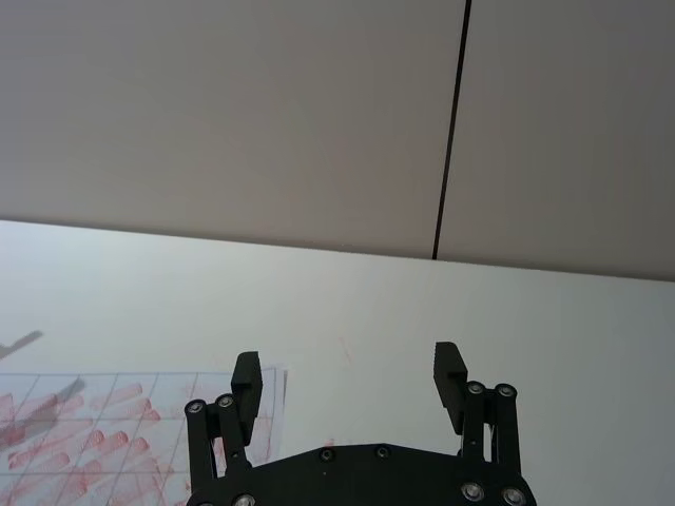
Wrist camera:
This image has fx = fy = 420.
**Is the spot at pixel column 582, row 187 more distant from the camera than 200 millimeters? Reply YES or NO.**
YES

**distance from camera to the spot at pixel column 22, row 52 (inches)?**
~16.1 inches

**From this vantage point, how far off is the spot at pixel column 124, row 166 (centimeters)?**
~45.8 centimeters

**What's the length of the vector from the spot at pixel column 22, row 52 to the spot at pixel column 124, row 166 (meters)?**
~0.138 meters

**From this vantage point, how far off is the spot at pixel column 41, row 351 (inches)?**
~13.5 inches

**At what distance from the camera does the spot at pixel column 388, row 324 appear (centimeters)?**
~36.9 centimeters

